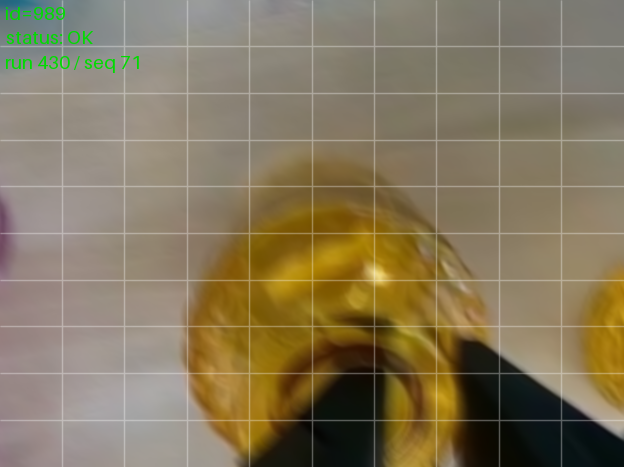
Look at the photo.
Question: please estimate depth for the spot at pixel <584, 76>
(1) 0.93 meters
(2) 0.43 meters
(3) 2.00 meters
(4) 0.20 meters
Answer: 4

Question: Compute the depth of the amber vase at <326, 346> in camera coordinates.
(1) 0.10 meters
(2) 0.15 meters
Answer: 1

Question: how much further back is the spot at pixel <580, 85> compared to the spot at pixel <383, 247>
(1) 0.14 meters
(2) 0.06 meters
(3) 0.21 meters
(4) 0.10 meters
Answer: 4

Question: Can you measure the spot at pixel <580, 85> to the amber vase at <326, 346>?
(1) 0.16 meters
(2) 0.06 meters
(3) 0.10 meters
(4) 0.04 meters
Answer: 1

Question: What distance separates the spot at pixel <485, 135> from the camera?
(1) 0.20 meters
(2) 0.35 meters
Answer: 1

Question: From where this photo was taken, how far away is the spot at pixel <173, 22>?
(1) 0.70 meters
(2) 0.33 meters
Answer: 2

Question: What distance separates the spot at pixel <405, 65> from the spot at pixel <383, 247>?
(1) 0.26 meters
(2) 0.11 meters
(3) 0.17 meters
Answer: 2

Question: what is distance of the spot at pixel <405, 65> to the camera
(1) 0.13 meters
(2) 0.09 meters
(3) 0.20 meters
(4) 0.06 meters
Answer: 3

